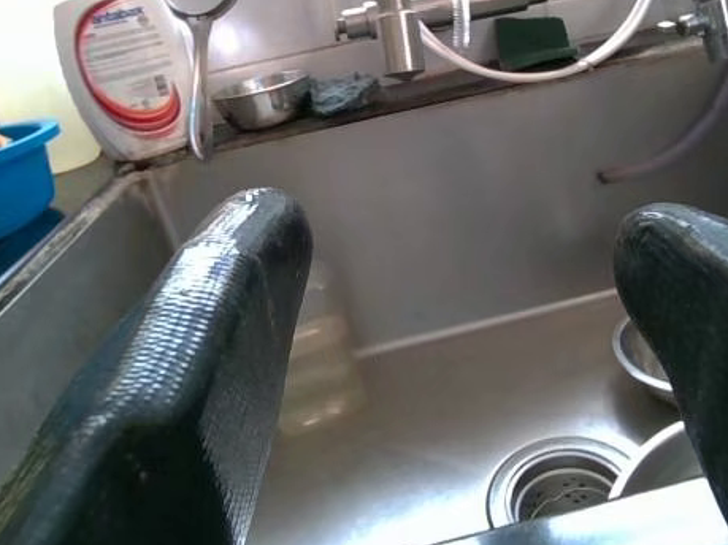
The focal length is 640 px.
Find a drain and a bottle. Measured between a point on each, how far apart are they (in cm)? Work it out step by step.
Drain: pixel (567, 474), depth ≈ 43.7 cm
Bottle: pixel (122, 46), depth ≈ 48.6 cm
Offset in the image plane ≈ 45.1 cm
Depth offset = 48.6 - 43.7 = 4.9 cm
Straight-line distance = √(offset in the image plane² + depth offset²) = √(45.1² + 4.9²) = 45.4 cm
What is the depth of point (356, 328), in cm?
57.9
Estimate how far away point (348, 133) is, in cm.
52.2
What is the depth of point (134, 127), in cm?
49.9
